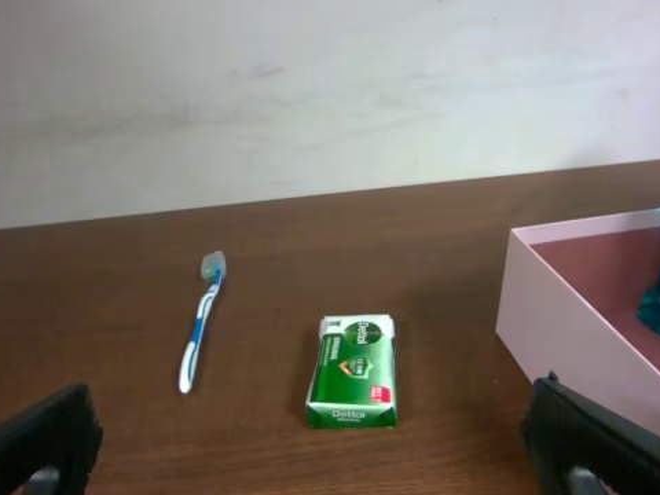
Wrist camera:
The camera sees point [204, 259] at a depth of 49.7 centimeters.
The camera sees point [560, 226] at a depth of 31.2 centimeters.
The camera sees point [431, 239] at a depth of 49.1 centimeters.
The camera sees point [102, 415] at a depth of 31.2 centimeters.
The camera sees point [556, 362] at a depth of 27.4 centimeters.
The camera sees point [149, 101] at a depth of 55.1 centimeters.
